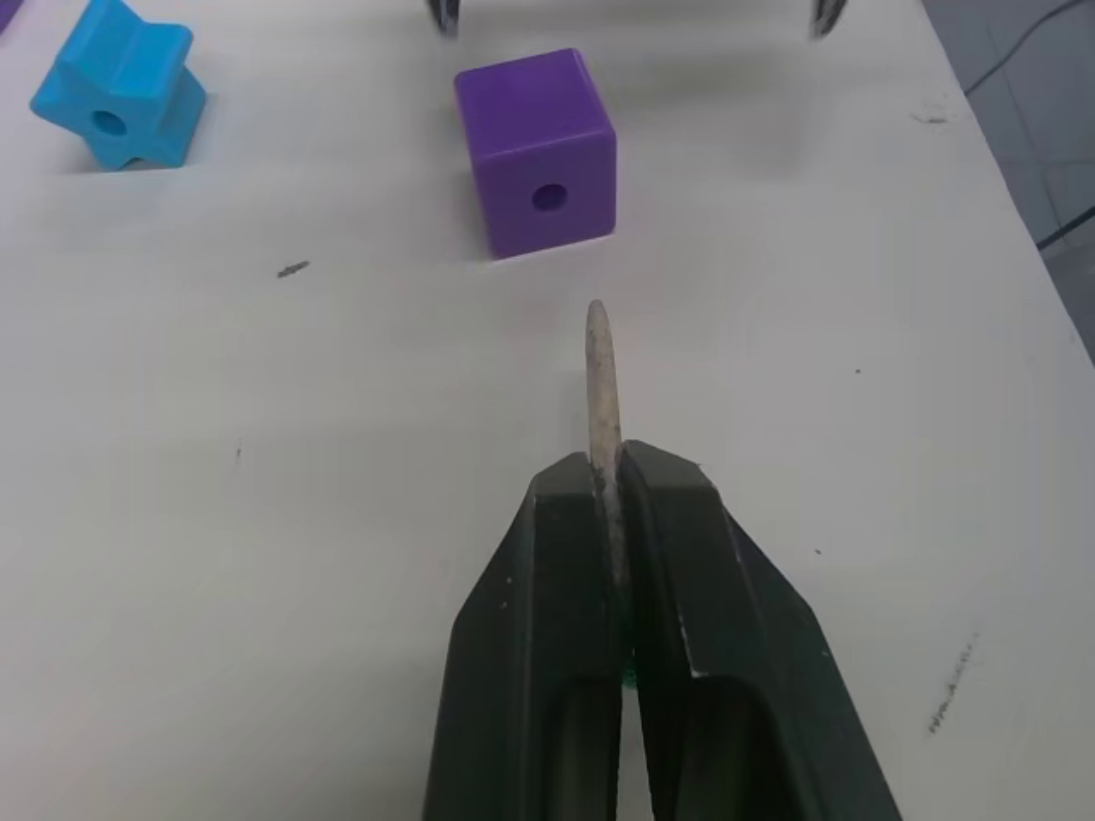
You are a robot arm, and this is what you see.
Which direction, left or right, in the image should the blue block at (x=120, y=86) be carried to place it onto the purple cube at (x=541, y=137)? right
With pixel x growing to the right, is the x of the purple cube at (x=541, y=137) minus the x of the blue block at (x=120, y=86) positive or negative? positive
